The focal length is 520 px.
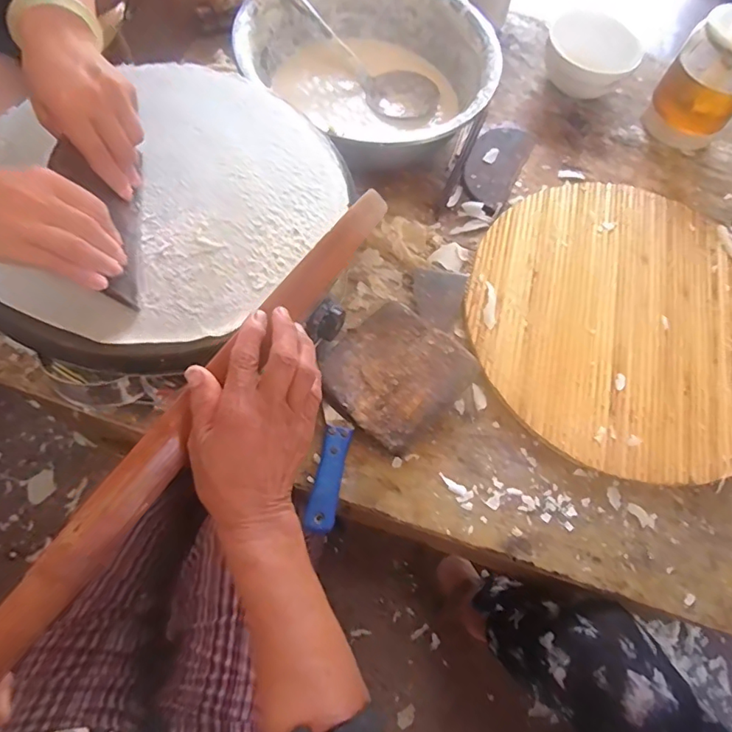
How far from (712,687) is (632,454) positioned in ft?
2.112

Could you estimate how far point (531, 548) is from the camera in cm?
55.4

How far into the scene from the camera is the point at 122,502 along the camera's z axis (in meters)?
0.365

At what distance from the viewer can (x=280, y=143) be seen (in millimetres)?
568

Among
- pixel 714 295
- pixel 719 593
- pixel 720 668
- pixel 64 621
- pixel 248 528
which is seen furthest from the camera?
pixel 720 668

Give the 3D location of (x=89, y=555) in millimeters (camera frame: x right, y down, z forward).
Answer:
(-187, 129, 358)

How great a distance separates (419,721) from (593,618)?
520 millimetres

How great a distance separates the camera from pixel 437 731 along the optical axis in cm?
87.8

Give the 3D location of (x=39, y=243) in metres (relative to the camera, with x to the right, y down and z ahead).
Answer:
(-0.245, -0.091, 0.407)

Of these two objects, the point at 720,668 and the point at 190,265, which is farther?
the point at 720,668

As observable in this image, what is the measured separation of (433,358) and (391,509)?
0.587 feet

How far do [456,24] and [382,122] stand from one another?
0.576 feet

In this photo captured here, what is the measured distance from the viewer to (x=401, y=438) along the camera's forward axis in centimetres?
57.2

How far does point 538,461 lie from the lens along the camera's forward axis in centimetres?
60.1

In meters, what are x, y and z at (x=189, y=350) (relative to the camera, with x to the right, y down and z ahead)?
(-0.153, -0.013, 0.462)

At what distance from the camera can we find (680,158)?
33.18 inches

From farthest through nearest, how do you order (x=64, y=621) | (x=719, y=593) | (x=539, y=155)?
(x=539, y=155) > (x=719, y=593) > (x=64, y=621)

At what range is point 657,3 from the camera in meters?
2.159

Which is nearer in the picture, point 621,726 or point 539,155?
point 621,726

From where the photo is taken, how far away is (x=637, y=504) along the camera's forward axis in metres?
0.585

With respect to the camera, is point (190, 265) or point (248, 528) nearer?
point (248, 528)

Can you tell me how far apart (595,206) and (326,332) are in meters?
0.464

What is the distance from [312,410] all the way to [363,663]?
69.1 cm
